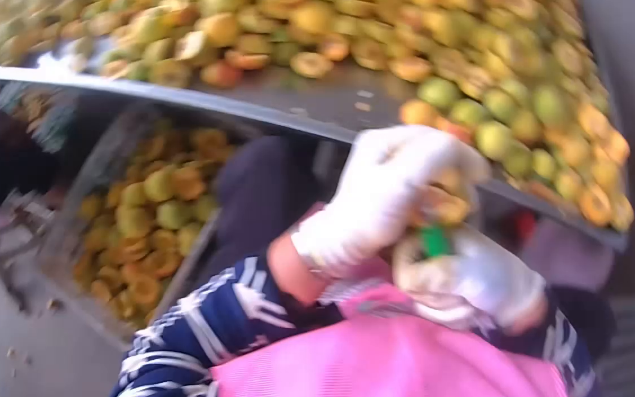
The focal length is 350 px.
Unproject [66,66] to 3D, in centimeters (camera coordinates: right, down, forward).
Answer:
(-58.0, -32.9, 62.2)

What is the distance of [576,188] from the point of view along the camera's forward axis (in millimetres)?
509

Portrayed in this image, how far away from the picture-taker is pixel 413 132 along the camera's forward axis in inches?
9.55

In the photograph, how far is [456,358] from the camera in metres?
0.23

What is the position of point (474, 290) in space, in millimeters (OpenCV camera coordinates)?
(127, 70, 250)

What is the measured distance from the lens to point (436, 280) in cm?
25.0

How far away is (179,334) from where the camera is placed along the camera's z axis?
0.28m

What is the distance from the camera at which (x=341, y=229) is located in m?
0.28

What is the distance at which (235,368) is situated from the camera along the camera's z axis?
0.25 metres

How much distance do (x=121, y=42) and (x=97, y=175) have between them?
12.81 inches

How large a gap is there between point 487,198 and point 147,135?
0.88 metres

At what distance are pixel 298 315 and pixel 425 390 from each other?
12.9 centimetres

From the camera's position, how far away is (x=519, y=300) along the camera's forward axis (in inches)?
10.36

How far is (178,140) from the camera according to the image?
0.75m

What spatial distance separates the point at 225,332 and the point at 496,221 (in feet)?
1.93

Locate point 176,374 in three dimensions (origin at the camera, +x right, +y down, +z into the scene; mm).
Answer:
(-113, 146, 243)
